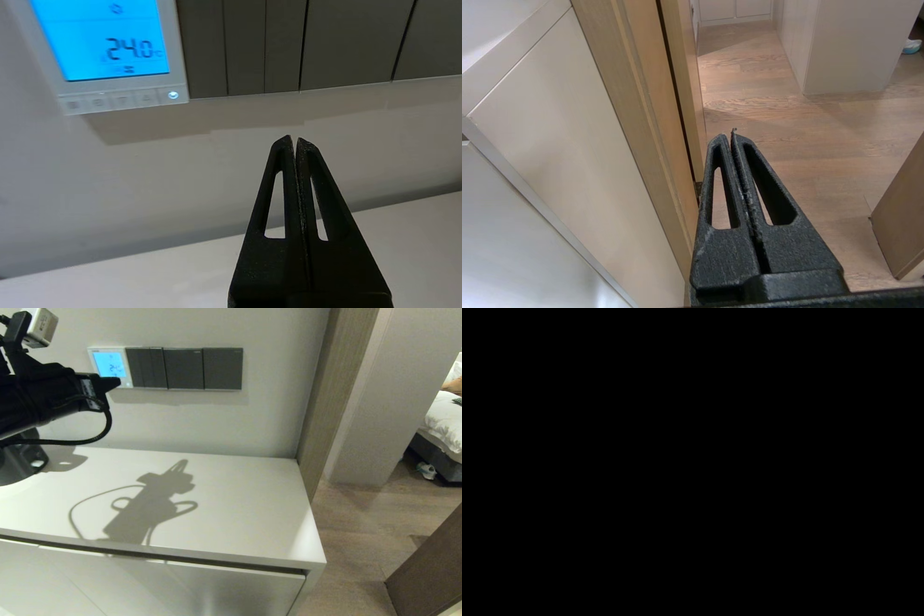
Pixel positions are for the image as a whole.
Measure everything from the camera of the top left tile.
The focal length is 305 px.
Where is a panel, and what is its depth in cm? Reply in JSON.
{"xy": [180, 45], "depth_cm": 19.9}
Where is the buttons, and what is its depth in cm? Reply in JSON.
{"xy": [122, 99], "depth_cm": 21.2}
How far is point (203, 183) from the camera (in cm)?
31.2
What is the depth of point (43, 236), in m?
0.307
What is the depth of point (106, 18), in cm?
17.7
